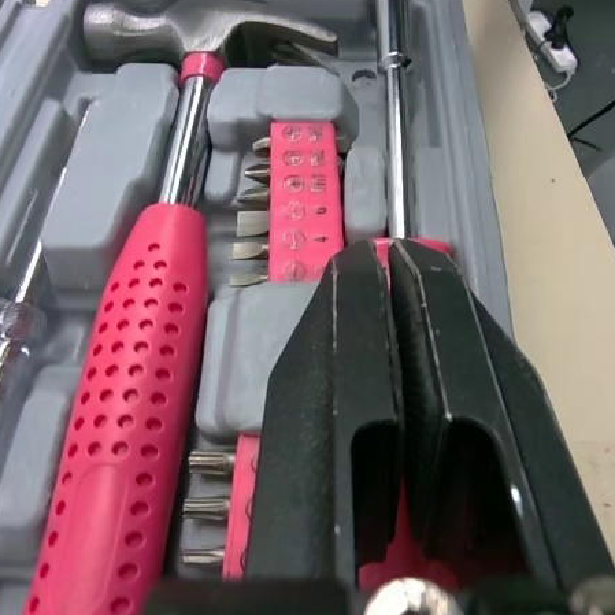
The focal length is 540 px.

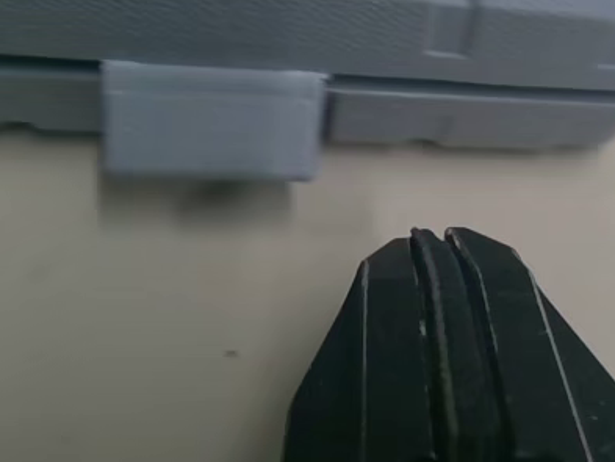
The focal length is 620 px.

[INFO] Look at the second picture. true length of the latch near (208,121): 0.037 meters
